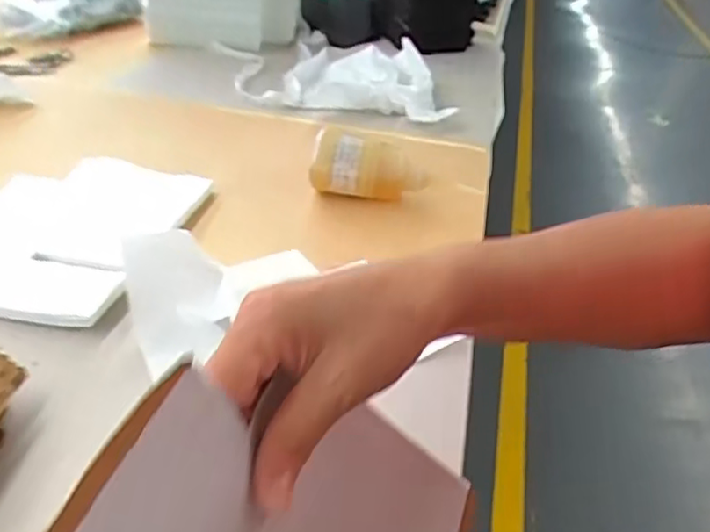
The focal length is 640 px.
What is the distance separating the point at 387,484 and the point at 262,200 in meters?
0.425

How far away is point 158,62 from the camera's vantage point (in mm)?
952

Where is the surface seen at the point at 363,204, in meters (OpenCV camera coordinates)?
(0.009, -0.065, 0.677)

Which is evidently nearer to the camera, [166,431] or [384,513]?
[166,431]

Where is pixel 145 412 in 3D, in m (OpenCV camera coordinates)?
(-0.071, 0.050, 0.219)

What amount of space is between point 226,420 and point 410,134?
2.095ft

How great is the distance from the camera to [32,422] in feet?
1.345

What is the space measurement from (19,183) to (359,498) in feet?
1.671

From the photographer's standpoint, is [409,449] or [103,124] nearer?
[409,449]

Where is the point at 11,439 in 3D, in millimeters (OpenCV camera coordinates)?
(-210, 107, 398)

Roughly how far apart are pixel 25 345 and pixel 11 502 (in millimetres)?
130

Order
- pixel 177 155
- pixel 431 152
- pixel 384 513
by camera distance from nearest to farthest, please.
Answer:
1. pixel 384 513
2. pixel 177 155
3. pixel 431 152

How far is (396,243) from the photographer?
2.405ft

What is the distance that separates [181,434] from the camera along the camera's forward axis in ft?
0.769

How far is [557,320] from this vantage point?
1.134ft

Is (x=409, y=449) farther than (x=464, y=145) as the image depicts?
No

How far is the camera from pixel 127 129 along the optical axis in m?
0.727

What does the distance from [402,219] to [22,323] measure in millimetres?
383

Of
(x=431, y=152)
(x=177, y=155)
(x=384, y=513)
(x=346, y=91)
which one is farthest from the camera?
(x=346, y=91)

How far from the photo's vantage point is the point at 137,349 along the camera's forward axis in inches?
18.31

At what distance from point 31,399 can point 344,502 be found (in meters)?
0.243

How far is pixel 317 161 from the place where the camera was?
0.634 meters

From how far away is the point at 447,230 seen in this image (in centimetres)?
72.6
